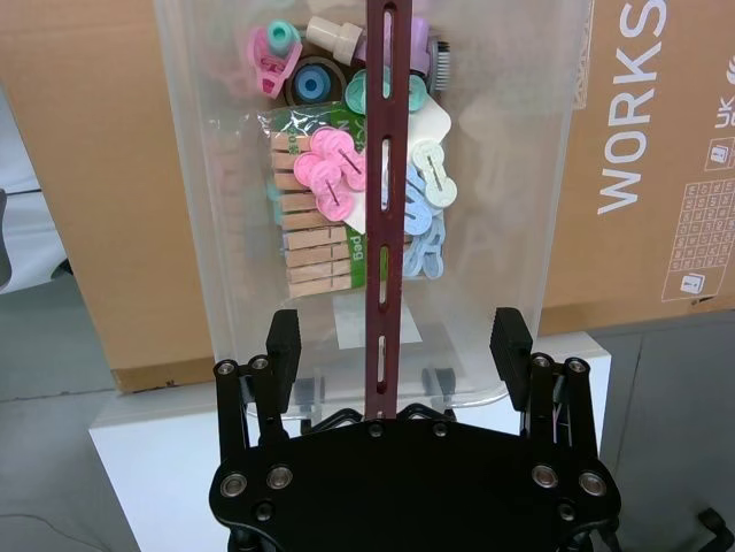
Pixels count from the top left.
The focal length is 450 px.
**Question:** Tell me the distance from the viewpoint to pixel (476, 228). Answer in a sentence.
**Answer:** The range from the camera to pixel (476, 228) is 40.2 centimeters.

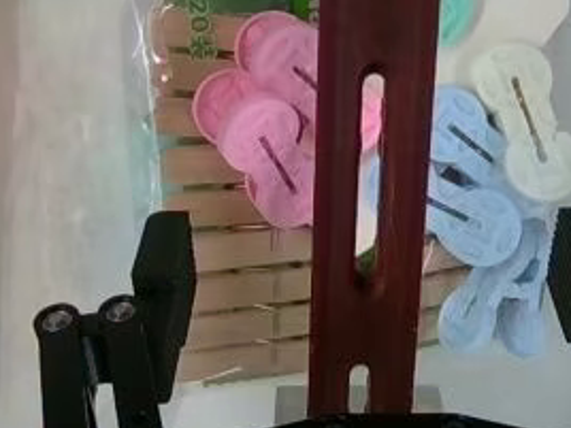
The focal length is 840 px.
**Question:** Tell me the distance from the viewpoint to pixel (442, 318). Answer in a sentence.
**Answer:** The range from the camera to pixel (442, 318) is 29.6 centimeters.

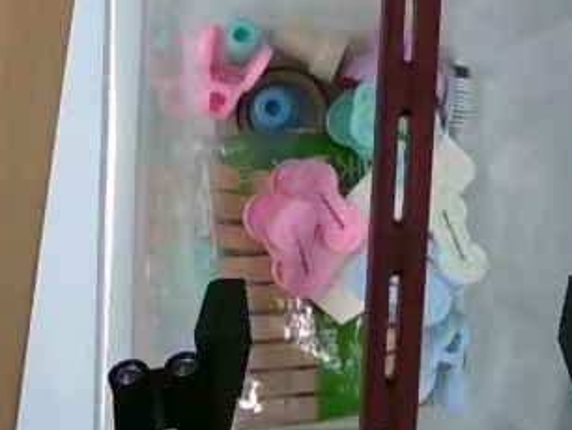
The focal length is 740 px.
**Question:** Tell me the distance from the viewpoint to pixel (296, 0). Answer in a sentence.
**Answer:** The range from the camera to pixel (296, 0) is 36.1 centimeters.

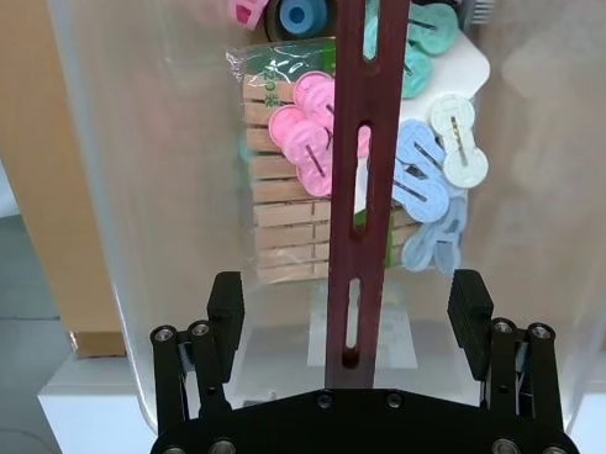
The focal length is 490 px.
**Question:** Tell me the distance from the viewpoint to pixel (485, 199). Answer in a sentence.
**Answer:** The range from the camera to pixel (485, 199) is 32.2 centimeters.

